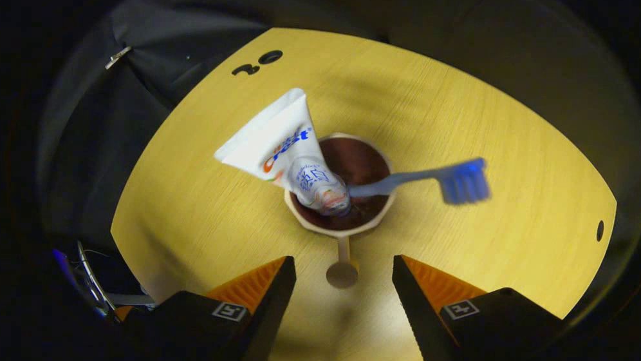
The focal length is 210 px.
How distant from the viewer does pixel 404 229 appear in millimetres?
224

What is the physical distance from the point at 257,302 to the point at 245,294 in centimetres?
1.1

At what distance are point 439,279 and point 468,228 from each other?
0.159m

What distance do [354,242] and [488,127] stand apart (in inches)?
11.01

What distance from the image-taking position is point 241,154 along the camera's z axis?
8.4 centimetres

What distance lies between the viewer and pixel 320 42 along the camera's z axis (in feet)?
1.141

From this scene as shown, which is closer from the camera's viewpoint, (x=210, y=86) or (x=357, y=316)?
(x=357, y=316)

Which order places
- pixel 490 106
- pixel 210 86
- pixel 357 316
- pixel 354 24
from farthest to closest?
1. pixel 210 86
2. pixel 354 24
3. pixel 490 106
4. pixel 357 316

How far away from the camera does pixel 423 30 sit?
20.8 cm

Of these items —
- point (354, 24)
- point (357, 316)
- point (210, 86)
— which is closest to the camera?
point (357, 316)

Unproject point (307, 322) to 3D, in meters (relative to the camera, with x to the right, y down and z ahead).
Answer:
(-0.024, 0.212, 0.211)

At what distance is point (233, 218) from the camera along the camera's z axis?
0.271m

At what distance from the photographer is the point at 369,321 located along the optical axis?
0.198 metres

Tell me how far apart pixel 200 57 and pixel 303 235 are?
2.268ft

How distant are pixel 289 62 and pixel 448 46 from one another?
0.969 feet

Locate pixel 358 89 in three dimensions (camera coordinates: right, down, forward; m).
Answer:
(0.057, -0.162, 0.293)

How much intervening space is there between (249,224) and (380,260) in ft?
0.574

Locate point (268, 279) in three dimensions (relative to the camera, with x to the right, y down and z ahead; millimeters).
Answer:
(-34, 70, 113)

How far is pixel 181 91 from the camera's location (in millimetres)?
582

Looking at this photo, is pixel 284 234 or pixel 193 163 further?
pixel 193 163

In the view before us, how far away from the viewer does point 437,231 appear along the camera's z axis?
0.703 feet

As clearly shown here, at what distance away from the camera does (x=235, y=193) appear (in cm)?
28.1

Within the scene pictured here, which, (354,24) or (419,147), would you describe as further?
(354,24)
